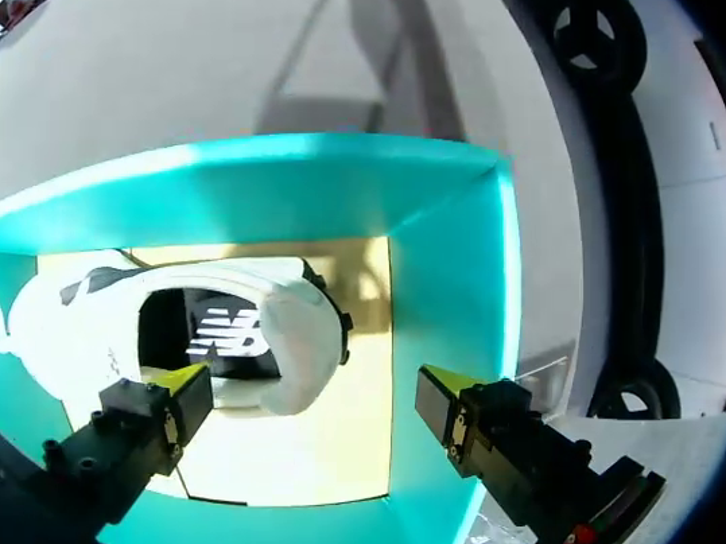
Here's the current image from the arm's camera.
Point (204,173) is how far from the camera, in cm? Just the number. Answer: 7.8
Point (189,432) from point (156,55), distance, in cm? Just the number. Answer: 33.4
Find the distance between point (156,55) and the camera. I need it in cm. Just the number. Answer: 17.1
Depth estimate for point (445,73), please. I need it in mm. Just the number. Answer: 242
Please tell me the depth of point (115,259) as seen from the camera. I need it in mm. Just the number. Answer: 168
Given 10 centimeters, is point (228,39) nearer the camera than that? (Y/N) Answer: N.
